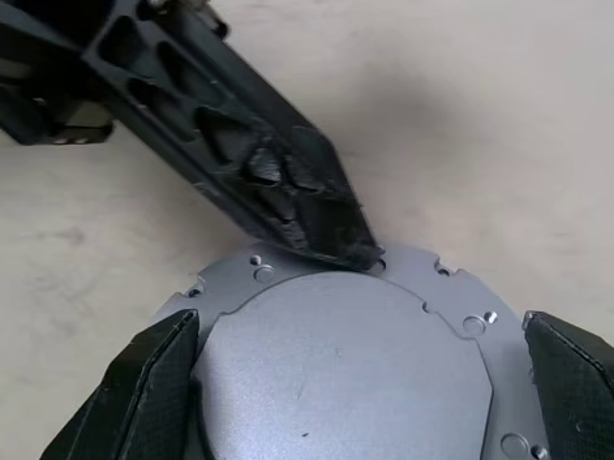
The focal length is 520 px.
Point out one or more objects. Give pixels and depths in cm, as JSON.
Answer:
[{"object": "round silver lid", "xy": [339, 404], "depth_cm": 9.1}]

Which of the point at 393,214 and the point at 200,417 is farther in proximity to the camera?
the point at 393,214

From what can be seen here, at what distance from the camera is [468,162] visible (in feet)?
0.546

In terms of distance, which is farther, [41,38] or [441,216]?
[441,216]

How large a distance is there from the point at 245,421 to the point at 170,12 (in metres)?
0.077

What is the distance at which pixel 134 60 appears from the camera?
102 millimetres

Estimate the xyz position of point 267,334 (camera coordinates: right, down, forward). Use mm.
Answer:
(-8, 20, 101)

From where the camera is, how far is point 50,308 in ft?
0.436

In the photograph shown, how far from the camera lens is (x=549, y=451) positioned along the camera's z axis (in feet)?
0.288

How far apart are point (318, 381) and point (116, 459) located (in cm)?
4.0

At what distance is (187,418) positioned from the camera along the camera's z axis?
3.57 inches

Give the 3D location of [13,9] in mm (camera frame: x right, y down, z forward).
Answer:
(-50, -37, 89)

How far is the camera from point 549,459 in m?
0.087

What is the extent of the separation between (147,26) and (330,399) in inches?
3.02

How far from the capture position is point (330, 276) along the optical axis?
112 millimetres

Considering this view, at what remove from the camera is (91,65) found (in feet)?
0.326

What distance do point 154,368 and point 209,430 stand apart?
1.7 cm
